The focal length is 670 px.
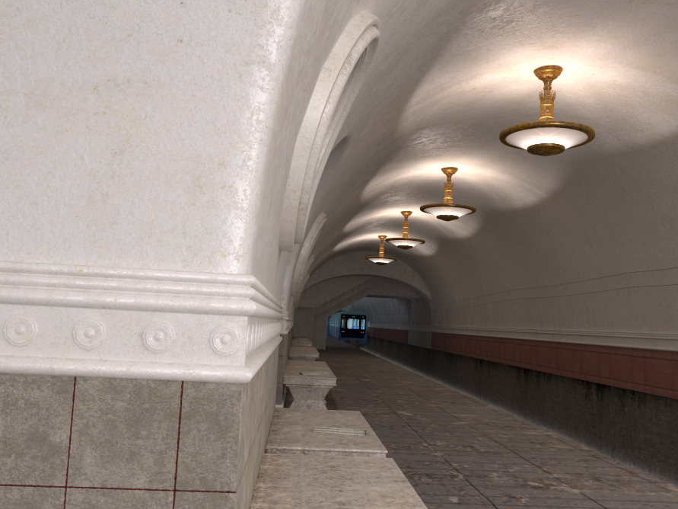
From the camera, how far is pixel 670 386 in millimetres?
9680

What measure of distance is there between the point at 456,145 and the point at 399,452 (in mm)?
5889

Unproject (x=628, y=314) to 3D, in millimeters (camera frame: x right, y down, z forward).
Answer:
(4768, 983, 10986)

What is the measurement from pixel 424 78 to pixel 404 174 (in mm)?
5714

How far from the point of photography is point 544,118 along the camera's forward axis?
730 centimetres

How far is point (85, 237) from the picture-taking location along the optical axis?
1648 millimetres

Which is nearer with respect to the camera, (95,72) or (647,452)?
(95,72)

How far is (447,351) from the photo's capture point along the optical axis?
24.1 m

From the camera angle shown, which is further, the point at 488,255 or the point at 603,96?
the point at 488,255

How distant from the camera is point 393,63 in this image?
5147 mm

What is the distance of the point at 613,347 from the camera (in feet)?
37.8

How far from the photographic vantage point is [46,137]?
166 cm

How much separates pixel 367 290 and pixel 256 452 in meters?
26.4

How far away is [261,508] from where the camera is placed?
2217mm

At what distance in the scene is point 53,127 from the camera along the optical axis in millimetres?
1660

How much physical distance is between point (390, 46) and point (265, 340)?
9.16 ft

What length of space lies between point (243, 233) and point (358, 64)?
211 cm

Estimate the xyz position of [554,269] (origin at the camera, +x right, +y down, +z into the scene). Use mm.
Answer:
(4394, 304, 13675)

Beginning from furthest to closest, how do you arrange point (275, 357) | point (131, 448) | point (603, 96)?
1. point (603, 96)
2. point (275, 357)
3. point (131, 448)

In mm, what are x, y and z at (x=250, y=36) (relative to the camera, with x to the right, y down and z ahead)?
(-217, -534, 1673)

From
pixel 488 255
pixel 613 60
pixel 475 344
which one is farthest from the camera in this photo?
pixel 475 344

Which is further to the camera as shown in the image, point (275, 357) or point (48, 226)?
point (275, 357)

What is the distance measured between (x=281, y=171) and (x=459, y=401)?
29.1 feet
